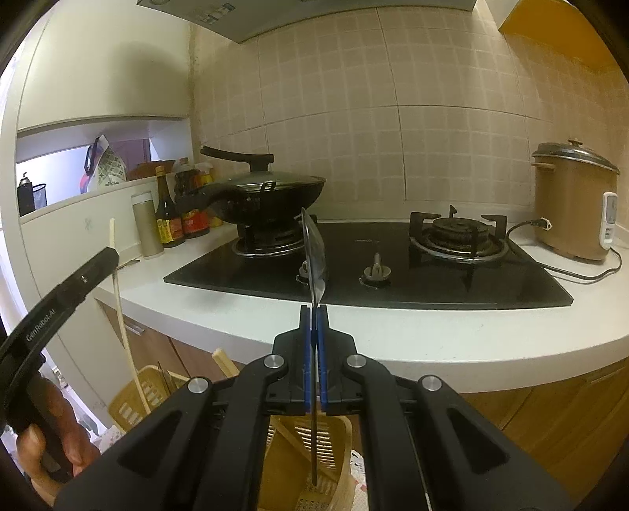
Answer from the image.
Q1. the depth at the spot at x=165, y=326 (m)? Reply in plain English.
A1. Close to 0.328m.

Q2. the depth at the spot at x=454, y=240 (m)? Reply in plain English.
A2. Close to 0.399m.

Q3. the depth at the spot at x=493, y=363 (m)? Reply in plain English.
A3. Close to 0.165m.

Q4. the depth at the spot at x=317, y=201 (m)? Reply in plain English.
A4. Close to 0.798m.

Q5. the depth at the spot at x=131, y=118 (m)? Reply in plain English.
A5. Close to 0.567m.

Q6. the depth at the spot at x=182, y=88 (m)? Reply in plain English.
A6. Close to 0.726m.

